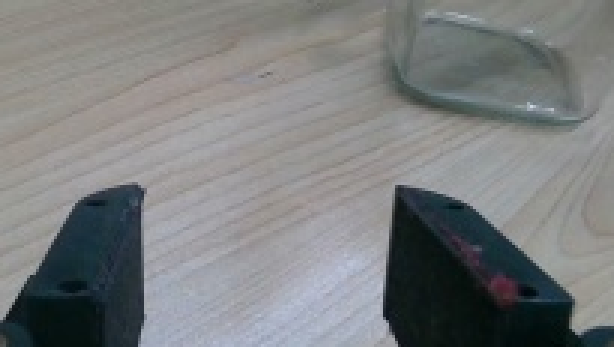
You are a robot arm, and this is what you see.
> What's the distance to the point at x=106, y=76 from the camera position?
Roughly 0.211 m from the viewpoint.
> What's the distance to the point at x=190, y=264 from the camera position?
Roughly 0.159 m from the viewpoint.
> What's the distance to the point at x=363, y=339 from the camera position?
Roughly 0.154 m from the viewpoint.
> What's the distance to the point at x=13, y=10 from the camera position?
Roughly 0.230 m from the viewpoint.
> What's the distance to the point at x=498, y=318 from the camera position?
Roughly 0.075 m from the viewpoint.
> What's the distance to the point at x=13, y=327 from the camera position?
Roughly 0.066 m from the viewpoint.
